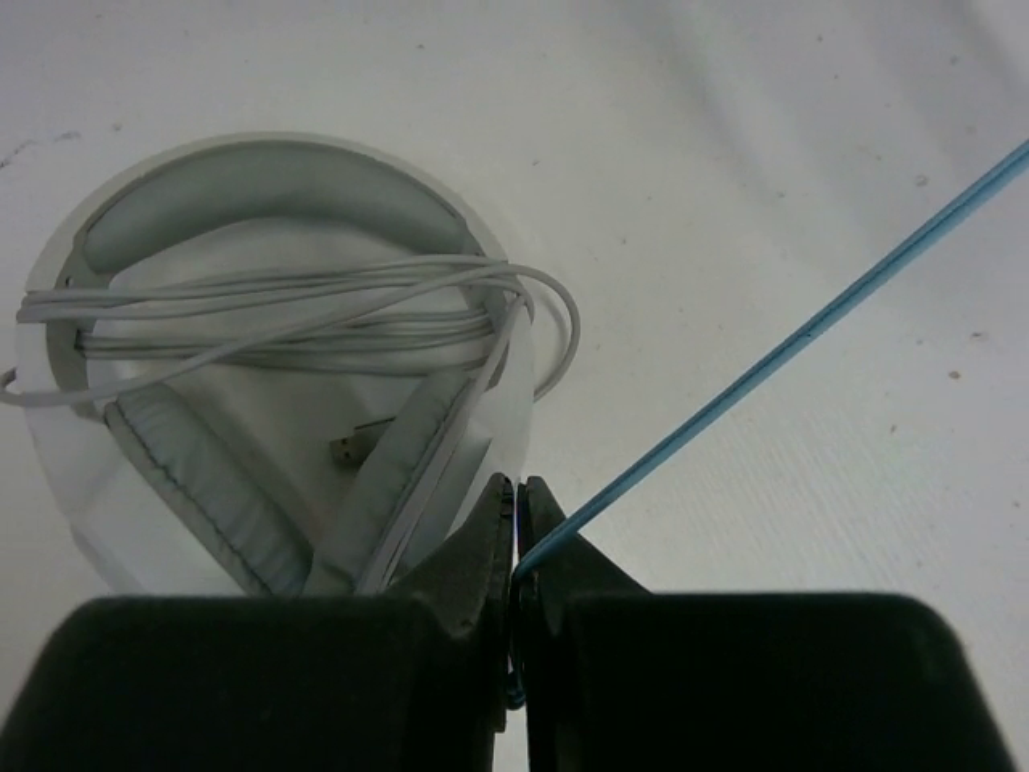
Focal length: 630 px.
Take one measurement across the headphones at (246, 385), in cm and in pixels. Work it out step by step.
True size ≈ 18.3 cm
Edge pixels: (74, 536), (459, 199)
Size in pixels = √((459 - 74)² + (536 - 199)²) = 512 px
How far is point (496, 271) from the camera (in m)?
0.252
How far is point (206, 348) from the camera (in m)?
0.261
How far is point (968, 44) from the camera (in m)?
0.359
